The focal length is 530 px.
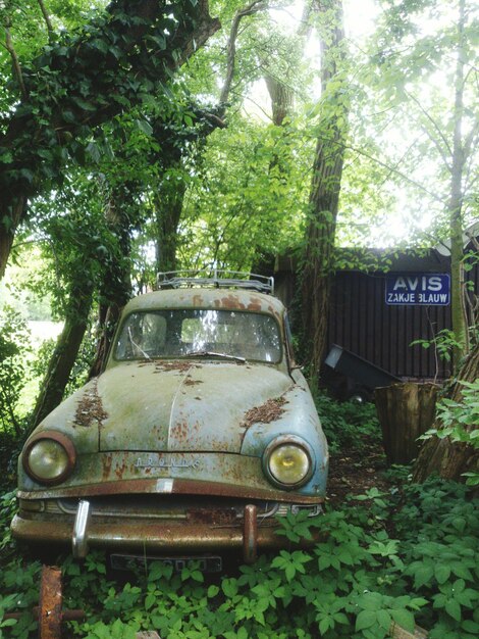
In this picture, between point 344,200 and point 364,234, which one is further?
point 344,200

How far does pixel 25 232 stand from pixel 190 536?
3513 mm

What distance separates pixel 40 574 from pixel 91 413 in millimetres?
950

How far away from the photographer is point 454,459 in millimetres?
3791

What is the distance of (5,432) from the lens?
7551 millimetres

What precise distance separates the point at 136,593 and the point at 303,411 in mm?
1444

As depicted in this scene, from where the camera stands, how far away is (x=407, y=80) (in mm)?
5012

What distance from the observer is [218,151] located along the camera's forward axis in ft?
37.9

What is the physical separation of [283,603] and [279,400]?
1317mm

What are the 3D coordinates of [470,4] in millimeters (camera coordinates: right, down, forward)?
(2287, -3115, 5277)

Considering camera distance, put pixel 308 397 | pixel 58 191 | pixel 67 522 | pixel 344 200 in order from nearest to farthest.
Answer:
pixel 67 522 → pixel 308 397 → pixel 58 191 → pixel 344 200

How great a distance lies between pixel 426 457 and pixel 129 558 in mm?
2354

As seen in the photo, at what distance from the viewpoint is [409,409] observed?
5309 millimetres

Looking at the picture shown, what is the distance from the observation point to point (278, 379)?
4156mm

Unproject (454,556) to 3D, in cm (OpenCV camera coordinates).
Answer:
(107, 118, 265)

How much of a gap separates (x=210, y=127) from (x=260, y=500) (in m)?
6.75

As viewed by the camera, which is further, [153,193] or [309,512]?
[153,193]

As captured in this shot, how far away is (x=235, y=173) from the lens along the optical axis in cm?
1006

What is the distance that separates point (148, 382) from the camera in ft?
12.2

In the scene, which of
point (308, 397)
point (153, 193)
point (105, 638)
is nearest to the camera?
point (105, 638)

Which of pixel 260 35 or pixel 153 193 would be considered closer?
pixel 153 193

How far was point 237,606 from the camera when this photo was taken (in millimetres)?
2717

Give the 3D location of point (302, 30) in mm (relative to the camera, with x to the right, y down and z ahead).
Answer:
(1591, -7335, 13523)
